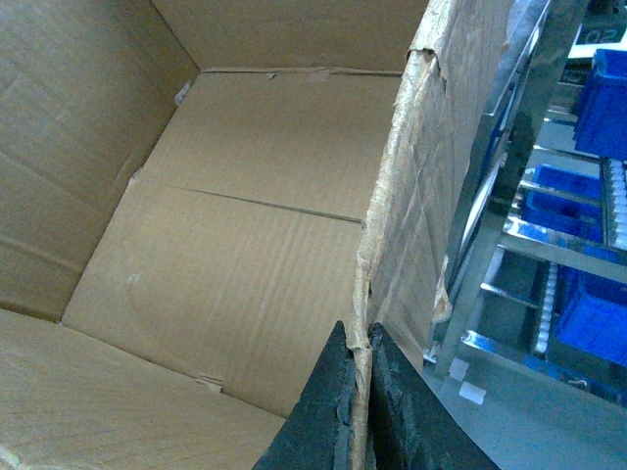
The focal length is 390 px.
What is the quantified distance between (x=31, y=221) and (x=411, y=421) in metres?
0.34

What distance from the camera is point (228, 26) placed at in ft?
1.15

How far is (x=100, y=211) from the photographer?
352 mm

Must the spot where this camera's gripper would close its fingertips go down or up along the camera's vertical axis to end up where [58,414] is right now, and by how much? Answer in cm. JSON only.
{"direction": "down", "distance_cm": 4.4}

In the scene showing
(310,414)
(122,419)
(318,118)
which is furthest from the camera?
(318,118)

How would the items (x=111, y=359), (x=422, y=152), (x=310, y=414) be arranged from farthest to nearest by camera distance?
(x=111, y=359) → (x=422, y=152) → (x=310, y=414)

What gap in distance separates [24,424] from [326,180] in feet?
0.79

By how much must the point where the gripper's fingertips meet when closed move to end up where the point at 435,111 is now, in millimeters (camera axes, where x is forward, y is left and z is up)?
(5, -23, 59)

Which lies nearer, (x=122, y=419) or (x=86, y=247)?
(x=122, y=419)

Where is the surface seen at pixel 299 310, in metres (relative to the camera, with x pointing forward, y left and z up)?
(0.281, 0.014, -0.048)

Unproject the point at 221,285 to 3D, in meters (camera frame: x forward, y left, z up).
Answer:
(0.305, 0.076, -0.033)

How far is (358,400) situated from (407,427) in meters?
0.01

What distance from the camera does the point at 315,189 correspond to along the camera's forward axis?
0.32m

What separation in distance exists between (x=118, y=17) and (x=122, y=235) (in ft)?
0.61

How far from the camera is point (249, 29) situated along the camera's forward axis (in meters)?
0.35

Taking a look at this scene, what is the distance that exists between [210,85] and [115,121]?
105 millimetres

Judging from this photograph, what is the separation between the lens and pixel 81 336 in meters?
0.30

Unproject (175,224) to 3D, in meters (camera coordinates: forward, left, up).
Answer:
(0.341, 0.125, 0.017)

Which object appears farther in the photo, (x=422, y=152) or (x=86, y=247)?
(x=86, y=247)

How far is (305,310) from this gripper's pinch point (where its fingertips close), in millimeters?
181

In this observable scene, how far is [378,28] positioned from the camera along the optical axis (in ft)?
0.99

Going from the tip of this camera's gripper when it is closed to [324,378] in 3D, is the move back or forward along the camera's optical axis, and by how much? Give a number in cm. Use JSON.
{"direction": "back", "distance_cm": 2.6}

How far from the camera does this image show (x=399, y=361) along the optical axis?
0.263ft

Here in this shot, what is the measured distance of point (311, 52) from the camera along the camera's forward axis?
350mm

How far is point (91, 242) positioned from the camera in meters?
0.35

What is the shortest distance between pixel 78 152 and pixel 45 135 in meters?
0.03
